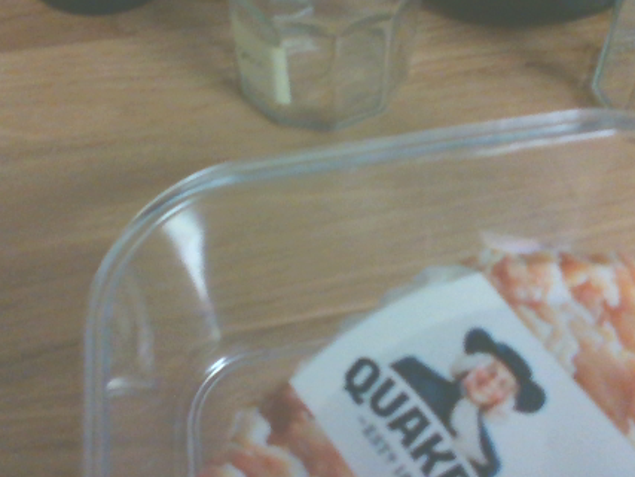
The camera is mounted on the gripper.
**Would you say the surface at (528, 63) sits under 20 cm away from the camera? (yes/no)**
no

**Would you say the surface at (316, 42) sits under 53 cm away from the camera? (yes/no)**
yes

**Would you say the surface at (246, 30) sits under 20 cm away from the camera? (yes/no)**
no

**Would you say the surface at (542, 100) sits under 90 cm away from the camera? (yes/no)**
yes

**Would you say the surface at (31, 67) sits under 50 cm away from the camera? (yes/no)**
yes

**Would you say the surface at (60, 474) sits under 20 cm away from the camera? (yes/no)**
no

